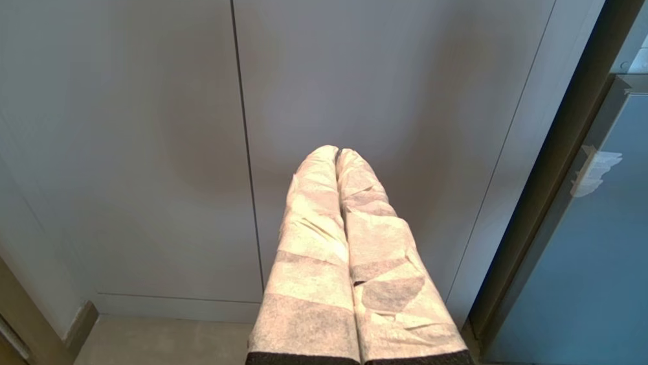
From this vantage point, how far off is the cabinet doors at pixel <143, 109>? I need it in millimeters.
The cabinet doors at pixel <143, 109> appear at a camera distance of 726 mm.

What's the camera depth reading for the point at <640, 291>? I need it in millimeters.
The camera sees the point at <640, 291> at a depth of 913 mm.

How far away does the point at <181, 102> sit from the point where this was shot? I need it in millimeters.
The point at <181, 102> appears at a camera distance of 719 mm.

Tell me the distance from the camera to the point at <446, 166>. I need it in millimeters.
In this image, the depth of the point at <446, 166> is roughly 807 mm.

